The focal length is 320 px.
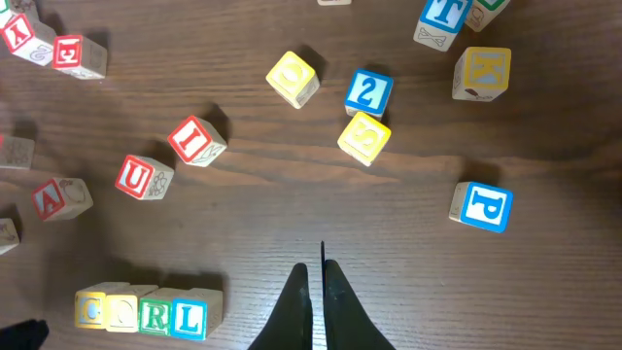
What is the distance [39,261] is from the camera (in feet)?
1.02

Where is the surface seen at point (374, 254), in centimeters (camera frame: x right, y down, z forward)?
(5.4, 6.6, 25.6)

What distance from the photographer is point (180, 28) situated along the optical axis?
11.82 inches

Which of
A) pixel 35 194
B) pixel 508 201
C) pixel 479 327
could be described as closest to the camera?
pixel 508 201

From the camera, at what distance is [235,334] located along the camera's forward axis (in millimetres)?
271

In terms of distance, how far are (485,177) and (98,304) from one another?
1.092 feet

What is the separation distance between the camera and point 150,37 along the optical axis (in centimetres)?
30.5

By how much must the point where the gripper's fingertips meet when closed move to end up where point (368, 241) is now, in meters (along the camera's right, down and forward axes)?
(0.050, 0.021, 0.163)

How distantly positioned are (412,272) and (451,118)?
5.02 inches

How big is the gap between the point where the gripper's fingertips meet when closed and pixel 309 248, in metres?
0.17

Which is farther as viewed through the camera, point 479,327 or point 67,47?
point 67,47

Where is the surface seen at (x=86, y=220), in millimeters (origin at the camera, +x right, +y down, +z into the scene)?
(-214, 45, 304)

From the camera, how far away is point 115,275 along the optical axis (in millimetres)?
295

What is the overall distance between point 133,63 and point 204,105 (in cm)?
8.9

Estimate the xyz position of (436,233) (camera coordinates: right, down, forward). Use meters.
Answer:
(0.102, 0.048, 0.249)

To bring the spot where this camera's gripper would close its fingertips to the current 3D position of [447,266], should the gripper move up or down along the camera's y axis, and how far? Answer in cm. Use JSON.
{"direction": "down", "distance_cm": 3.8}

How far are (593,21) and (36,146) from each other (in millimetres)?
510

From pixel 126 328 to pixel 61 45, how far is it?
10.14 inches

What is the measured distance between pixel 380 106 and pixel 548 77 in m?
0.14

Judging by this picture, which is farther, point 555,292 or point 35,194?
point 35,194

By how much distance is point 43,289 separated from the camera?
1.007 ft

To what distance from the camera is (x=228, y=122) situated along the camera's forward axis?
28.5 cm

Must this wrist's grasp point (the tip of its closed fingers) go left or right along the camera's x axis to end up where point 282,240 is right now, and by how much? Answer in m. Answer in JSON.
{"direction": "left", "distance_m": 0.022}

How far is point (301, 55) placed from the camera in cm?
27.8

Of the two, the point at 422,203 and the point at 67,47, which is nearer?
the point at 422,203

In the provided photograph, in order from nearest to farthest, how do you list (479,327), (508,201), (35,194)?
(508,201) < (479,327) < (35,194)

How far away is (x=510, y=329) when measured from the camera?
0.773 feet
